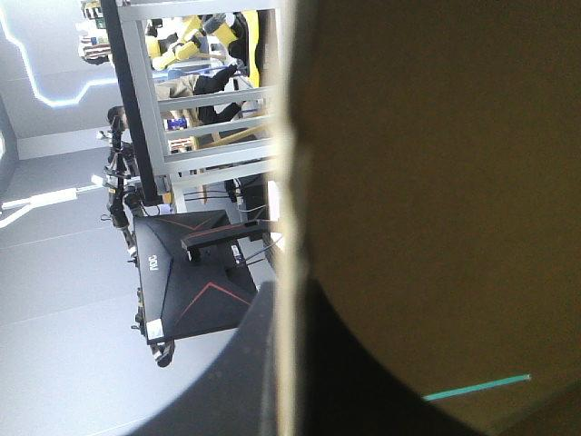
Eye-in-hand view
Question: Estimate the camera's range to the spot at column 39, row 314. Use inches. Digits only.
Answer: 99.1

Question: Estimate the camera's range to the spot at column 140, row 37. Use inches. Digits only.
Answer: 62.8

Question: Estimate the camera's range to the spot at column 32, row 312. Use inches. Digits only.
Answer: 99.6

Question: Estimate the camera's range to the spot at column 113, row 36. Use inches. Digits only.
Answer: 60.9

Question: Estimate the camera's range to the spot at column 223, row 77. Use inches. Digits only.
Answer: 146.4

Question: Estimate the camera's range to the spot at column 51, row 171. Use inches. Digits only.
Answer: 158.9

